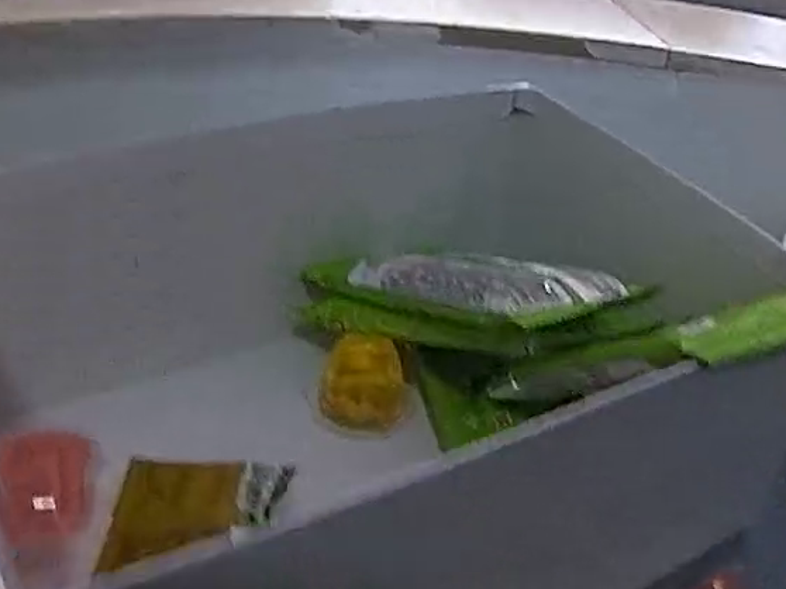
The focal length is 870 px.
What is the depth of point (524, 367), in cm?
33.0
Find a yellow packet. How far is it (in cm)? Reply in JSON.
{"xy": [168, 515], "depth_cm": 30.2}
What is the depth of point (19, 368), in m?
0.334
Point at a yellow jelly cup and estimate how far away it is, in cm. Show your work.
Position in the image: (358, 381)
Opposite edges: (357, 432), (370, 336)
Apparent span = √((370 − 357)² + (432 − 336)²) = 97 px
Physical span ≈ 4.2 cm
Distance from the camera = focal length × physical span ÷ apparent span = 870 × 4.2 ÷ 97 = 37.7 cm
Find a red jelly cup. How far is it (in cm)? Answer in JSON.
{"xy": [41, 493], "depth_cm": 30.4}
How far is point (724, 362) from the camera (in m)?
0.249
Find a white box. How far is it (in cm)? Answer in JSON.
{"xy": [428, 571], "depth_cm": 22.0}
